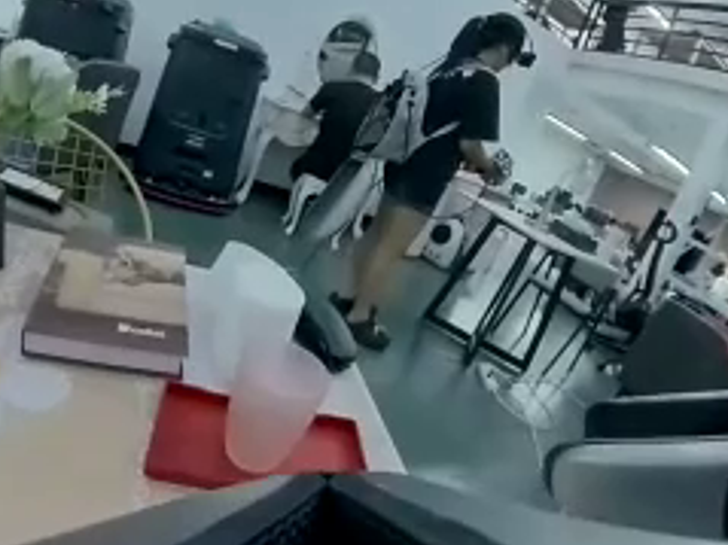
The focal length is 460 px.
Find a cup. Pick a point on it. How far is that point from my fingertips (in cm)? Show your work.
Where the fingertips would meet: pixel (351, 462), depth ~ 11.0 cm
Cup: pixel (278, 394), depth ~ 35.4 cm
Forward = object depth - fingertip depth = 35.4 - 11.0 = 24.4 cm
Right of the fingertips ~ -4.1 cm
Down from the fingertips ~ 6.0 cm
Total distance = sqrt(forward**2 + right**2 + down**2) = sqrt(24.4**2 + (-4.1)**2 + 6.0**2) = 25.5 cm
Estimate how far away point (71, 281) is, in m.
0.46
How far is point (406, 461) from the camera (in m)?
1.44
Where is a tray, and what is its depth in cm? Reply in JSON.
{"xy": [184, 449], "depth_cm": 36.0}
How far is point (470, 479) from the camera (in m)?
1.46
